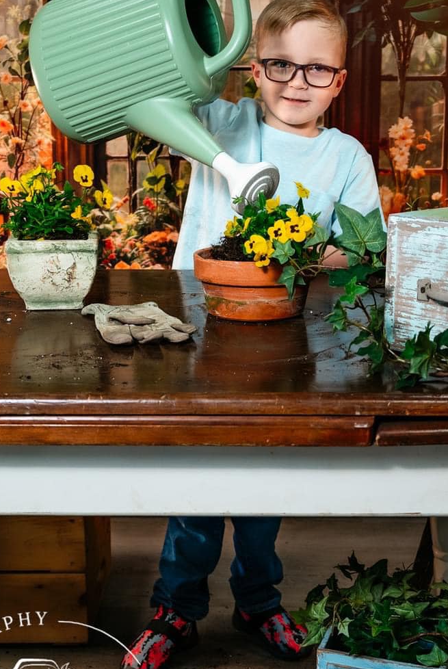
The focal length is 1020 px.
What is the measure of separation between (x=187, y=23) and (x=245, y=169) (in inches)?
8.4

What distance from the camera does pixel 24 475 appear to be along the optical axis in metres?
1.12

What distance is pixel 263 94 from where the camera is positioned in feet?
6.62

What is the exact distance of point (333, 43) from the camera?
1.91m

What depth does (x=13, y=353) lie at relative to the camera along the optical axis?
4.13 ft

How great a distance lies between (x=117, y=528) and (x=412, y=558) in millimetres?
786

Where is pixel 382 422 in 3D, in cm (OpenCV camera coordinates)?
(16, 9, 104)

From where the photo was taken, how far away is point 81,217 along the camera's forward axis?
4.80ft

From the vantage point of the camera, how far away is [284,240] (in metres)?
1.35

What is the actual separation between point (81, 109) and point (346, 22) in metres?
1.70

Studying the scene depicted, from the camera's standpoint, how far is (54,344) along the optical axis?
131cm

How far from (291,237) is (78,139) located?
1.34ft

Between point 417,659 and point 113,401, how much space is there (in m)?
0.55

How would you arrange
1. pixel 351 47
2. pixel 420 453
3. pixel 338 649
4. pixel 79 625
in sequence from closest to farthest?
pixel 420 453 → pixel 338 649 → pixel 79 625 → pixel 351 47

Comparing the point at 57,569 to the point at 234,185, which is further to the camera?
the point at 57,569

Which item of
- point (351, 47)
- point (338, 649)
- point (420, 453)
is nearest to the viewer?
point (420, 453)

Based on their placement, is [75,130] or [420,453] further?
[75,130]

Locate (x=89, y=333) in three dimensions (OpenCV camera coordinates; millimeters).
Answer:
(-182, -1, 1389)

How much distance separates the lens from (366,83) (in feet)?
9.91

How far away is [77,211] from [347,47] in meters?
1.77

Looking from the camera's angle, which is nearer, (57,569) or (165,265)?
(57,569)

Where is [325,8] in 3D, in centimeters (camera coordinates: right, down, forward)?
(19, -61, 191)

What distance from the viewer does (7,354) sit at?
1.25m
